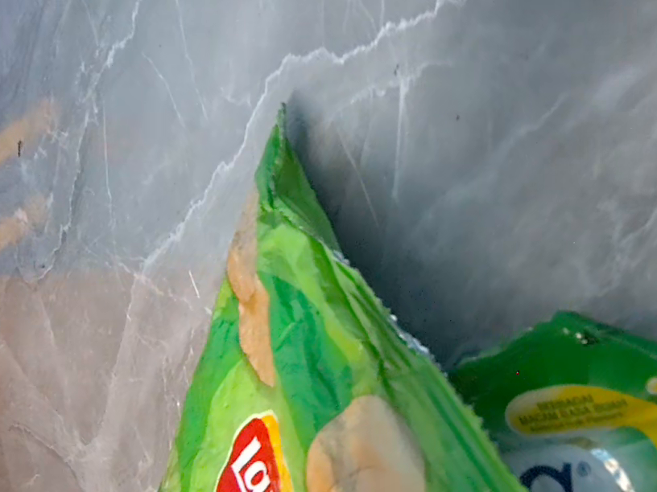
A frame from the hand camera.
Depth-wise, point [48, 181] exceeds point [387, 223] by 211mm.
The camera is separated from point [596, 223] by 108mm.
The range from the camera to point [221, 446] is 157mm.
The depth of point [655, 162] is 98mm.
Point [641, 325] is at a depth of 100mm.
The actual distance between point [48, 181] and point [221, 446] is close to 259mm.
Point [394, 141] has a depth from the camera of 154mm.
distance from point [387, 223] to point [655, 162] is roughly 75mm
